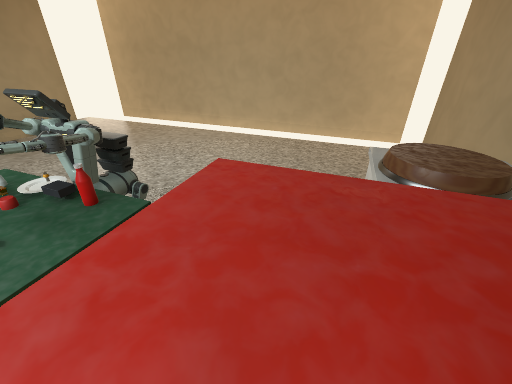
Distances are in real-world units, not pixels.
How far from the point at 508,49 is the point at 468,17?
1.304 meters

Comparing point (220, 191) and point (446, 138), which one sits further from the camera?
point (446, 138)

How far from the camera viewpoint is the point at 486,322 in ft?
0.748

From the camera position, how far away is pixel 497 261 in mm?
300

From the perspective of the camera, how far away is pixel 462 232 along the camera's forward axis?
0.352 metres

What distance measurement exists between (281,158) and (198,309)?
3941mm

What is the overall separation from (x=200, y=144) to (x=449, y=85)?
12.994 ft

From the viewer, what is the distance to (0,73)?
4485mm

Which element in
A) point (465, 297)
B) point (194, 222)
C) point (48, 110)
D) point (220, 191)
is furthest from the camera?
point (48, 110)

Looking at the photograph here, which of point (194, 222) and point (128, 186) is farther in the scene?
point (128, 186)

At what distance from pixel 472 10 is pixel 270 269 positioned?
4130mm

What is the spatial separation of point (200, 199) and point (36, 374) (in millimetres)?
283

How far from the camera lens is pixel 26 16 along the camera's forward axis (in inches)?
184.77

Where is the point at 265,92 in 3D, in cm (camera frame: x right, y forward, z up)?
(21.7, 544.7, 227.3)

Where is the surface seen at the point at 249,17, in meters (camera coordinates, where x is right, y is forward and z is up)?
(-0.133, 4.898, 3.583)

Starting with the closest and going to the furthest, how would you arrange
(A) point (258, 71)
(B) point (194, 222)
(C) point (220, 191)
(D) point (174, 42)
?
(B) point (194, 222), (C) point (220, 191), (A) point (258, 71), (D) point (174, 42)

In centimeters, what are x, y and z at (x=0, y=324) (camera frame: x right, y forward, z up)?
(-23.6, 22.0, -12.2)

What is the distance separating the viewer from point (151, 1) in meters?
5.421

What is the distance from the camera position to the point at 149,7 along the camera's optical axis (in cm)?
549.5

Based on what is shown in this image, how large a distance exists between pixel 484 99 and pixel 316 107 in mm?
3284

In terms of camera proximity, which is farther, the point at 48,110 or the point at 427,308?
the point at 48,110

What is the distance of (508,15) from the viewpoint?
2.056m

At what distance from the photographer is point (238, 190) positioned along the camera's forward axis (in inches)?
18.10
